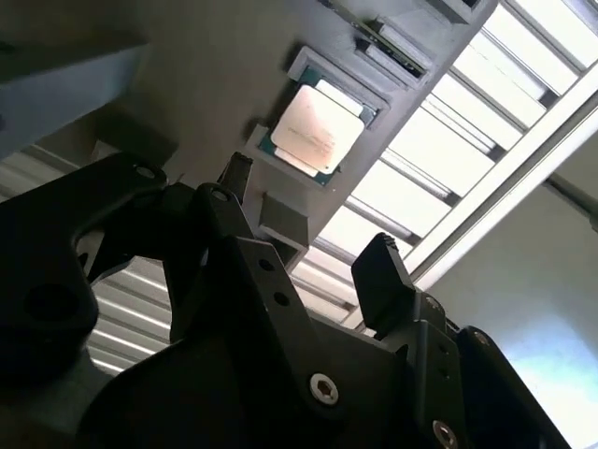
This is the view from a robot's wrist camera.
what is distance of the spot at [72, 292] to the camera
I need it in m.
=> Around 0.060 m.
Estimate the distance from the camera to the spot at [407, 354]. I need it in m.
=> Around 0.092 m.
How do the spot at [583, 212] and the spot at [370, 397] compare, which is closer to the camera?
=> The spot at [370, 397].
